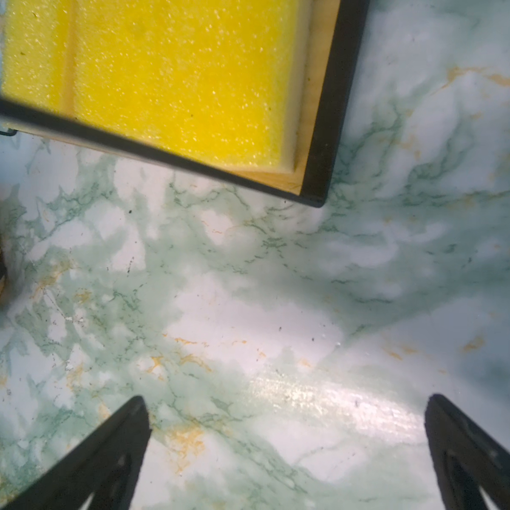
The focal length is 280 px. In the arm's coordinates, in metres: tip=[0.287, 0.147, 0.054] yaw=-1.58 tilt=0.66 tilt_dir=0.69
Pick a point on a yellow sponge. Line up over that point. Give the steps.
Yellow sponge: at (182, 75)
Going straight down, the gripper lands at: (324, 364)
Error right in the picture ≈ -0.053 m
Error up in the picture ≈ 0.124 m
Picture right, in the arm's axes = (cos(yaw), sin(yaw)) = (cos(-1.58), sin(-1.58)) = (-0.009, -1.000)
Picture up, in the arm's axes = (-sin(yaw), cos(yaw)) = (1.000, -0.009)
Move = error right * picture right + error up * picture up = -0.053 * (-0.009, -1.000) + 0.124 * (1.000, -0.009) = (0.124, 0.052) m
New position = tip + move = (0.287, 0.147) + (0.124, 0.052) = (0.411, 0.199) m
Length of the move = sqrt(0.124^2 + 0.052^2) = 0.134 m
Lined up before the move (within 0.02 m)? 0.134 >= 0.02, so no
